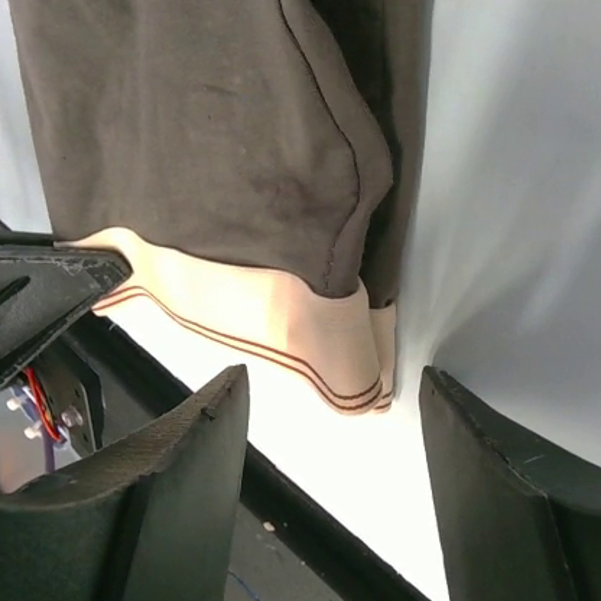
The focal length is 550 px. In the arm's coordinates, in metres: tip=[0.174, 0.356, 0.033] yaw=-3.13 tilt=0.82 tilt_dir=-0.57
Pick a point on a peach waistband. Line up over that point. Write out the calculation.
Peach waistband: at (265, 314)
Spot straight below the gripper: (371, 354)
Error right in the picture ≈ -0.038 m
Error up in the picture ≈ 0.004 m
Picture right, in the arm's axes = (cos(yaw), sin(yaw)) = (cos(-3.13), sin(-3.13)) = (-1.000, -0.012)
Picture up, in the arm's axes = (-sin(yaw), cos(yaw)) = (0.012, -1.000)
Move = error right · picture right + error up · picture up = -0.038 · (-1.000, -0.012) + 0.004 · (0.012, -1.000) = (0.038, -0.004) m
New position = tip + move = (0.174, 0.356) + (0.038, -0.004) = (0.212, 0.352) m
Length of the move = √(0.038² + (-0.004)²) = 0.038 m
Lined up before moving (within 0.02 m)? 0.038 ≥ 0.02, so no
